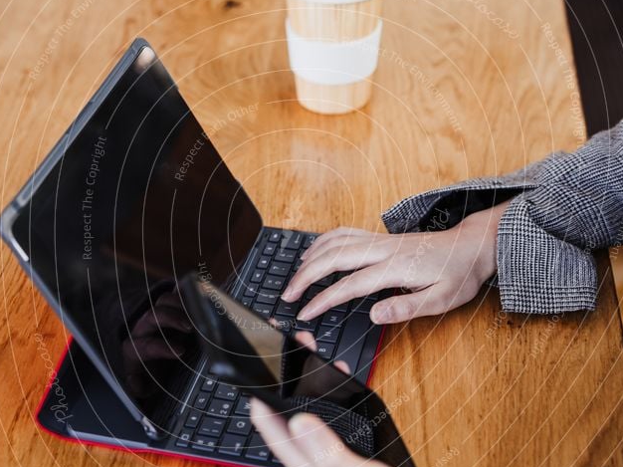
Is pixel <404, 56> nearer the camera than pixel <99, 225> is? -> no
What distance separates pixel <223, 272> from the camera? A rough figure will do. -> Along the camera's viewing axis, pixel <223, 272> is 78 centimetres out.
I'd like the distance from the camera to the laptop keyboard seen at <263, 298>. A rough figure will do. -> The distance from the camera to the laptop keyboard seen at <263, 298> is 78 centimetres.
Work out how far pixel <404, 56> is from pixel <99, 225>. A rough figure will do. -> The straight-line distance between pixel <404, 56> and pixel <99, 225> is 38 centimetres.
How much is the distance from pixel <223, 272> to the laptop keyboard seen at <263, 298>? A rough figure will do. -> Measured point to point, pixel <223, 272> and the laptop keyboard seen at <263, 298> are 3 centimetres apart.
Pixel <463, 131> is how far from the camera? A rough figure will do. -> Measured from the camera, pixel <463, 131> is 90 centimetres away.
